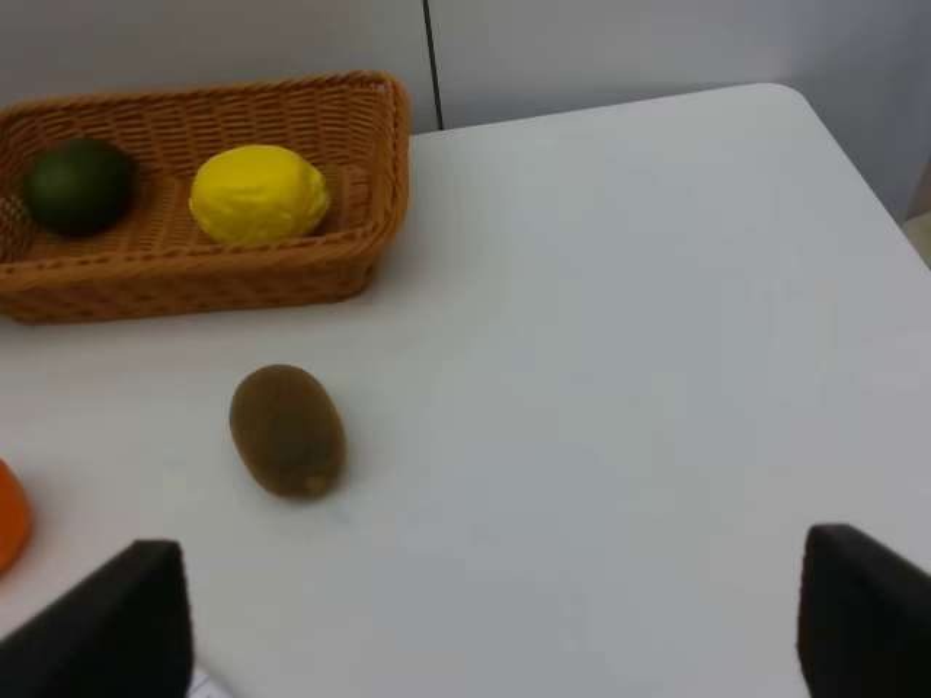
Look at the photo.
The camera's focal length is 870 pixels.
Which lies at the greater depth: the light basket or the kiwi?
light basket
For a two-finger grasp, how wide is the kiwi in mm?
53
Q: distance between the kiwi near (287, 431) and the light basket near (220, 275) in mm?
122
